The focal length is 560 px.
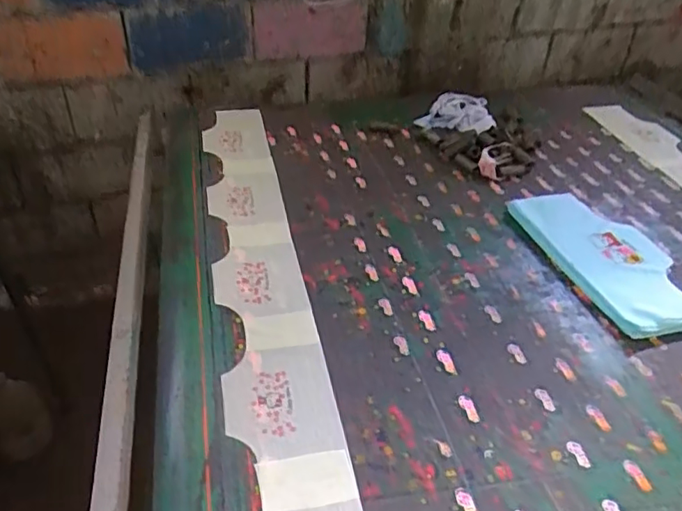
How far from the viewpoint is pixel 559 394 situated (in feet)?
2.395

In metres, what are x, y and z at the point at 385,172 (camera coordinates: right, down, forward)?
(0.086, -0.162, 1.093)

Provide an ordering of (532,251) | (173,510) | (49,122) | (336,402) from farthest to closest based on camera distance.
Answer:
(49,122)
(532,251)
(336,402)
(173,510)

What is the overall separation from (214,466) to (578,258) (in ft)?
2.086

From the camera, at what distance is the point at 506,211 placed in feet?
3.387

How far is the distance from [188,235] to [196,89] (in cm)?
103.3

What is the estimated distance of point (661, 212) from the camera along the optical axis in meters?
1.053

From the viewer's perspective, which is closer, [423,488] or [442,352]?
[423,488]

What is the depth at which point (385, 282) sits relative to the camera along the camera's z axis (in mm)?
865

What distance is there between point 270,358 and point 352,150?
624 millimetres

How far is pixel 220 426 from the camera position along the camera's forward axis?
65.6cm

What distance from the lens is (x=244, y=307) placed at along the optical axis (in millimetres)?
804

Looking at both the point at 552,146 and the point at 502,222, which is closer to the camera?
the point at 502,222

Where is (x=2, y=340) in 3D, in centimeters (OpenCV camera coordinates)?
(-107.8, 27.2, 171.4)

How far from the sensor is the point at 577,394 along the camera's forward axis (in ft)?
2.398

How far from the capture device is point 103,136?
171.4cm

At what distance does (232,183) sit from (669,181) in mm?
845

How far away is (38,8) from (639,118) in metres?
1.547

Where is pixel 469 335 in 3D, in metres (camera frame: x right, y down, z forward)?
(0.180, 0.112, 0.798)

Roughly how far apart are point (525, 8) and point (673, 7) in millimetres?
684

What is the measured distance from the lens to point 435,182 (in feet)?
3.562

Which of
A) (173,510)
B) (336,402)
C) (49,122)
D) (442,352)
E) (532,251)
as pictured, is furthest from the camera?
(49,122)

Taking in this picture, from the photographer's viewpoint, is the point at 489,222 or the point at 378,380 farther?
the point at 489,222
